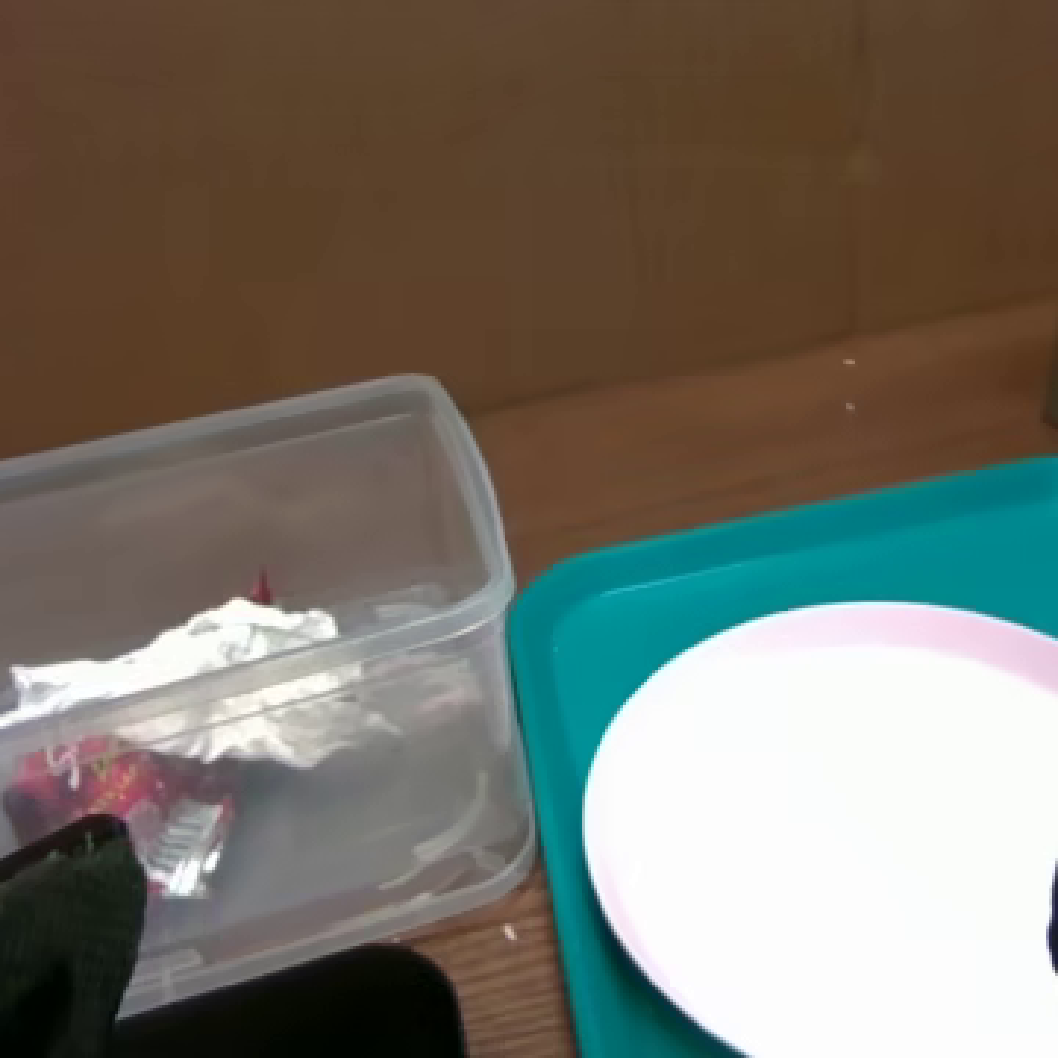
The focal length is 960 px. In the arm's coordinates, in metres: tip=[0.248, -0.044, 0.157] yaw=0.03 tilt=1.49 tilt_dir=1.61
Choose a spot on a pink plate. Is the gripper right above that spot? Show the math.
Pink plate: pixel (865, 759)
Spot straight below the gripper: below the image
Gap right in the image ≈ 0.071 m
Gap up in the image ≈ 0.164 m
Image right, in the arm's axes = (cos(yaw), sin(yaw)) = (cos(0.03), sin(0.03)) = (1.000, 0.030)
Image up, in the arm's axes = (-sin(yaw), cos(yaw)) = (-0.030, 1.000)
Move = gap right × image right + gap up × image up = 0.071 × (1.000, 0.030) + 0.164 × (-0.030, 1.000) = (0.066, 0.166) m
New position = tip + move = (0.248, -0.044) + (0.066, 0.166) = (0.314, 0.122) m
Distance to move = √(0.066² + 0.166²) = 0.179 m
Lined up (within 0.02 m)? 0.179 ≥ 0.02, so no
